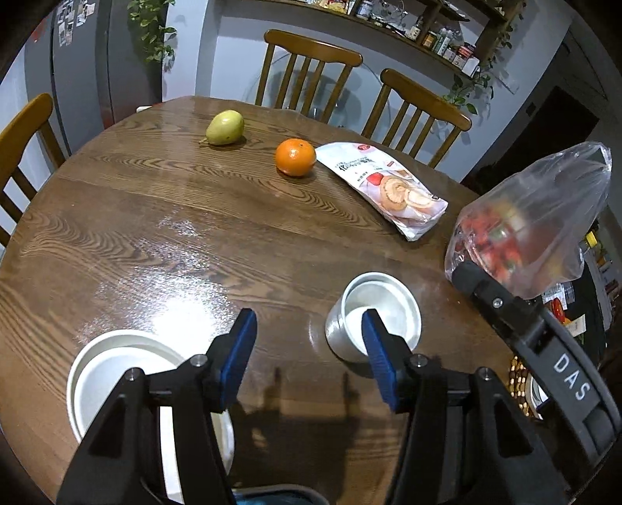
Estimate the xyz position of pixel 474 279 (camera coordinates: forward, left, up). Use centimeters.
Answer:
(10.7, -8.8, -1.4)

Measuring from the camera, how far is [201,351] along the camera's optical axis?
0.631ft

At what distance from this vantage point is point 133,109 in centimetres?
80.3

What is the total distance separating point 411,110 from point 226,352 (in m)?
1.24

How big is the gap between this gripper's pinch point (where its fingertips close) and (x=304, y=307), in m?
0.12

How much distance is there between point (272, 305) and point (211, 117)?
39.2 cm

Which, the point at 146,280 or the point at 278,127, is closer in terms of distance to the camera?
the point at 146,280

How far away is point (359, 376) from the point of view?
0.733 feet

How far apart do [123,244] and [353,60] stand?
3.439 feet

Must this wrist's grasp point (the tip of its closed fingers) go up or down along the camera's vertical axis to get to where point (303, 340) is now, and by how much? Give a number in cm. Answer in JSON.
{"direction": "down", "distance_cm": 5.2}

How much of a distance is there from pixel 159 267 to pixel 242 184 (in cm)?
16.1

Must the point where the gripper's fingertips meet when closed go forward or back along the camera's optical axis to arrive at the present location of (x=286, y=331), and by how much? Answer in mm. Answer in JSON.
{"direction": "forward", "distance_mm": 98}

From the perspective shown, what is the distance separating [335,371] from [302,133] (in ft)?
1.36

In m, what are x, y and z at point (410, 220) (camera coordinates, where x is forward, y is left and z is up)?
(0.314, -0.138, 0.048)

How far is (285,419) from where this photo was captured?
7.15 inches

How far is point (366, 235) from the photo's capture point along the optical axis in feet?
1.08

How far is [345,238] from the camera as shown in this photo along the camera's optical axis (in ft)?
1.04

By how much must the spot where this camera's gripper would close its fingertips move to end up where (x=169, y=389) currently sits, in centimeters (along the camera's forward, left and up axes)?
(-6.6, 5.1, -1.4)

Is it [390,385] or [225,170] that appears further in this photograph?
[225,170]

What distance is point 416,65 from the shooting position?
2.717ft

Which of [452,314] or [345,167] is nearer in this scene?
[452,314]

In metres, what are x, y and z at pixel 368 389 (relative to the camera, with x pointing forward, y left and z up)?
(0.218, -0.059, -0.143)

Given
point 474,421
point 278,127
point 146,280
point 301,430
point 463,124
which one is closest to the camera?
point 474,421

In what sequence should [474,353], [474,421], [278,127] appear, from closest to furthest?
[474,421] → [474,353] → [278,127]

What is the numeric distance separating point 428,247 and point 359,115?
3.686ft

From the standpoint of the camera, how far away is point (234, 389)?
3.14 inches

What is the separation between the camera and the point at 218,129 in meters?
0.31
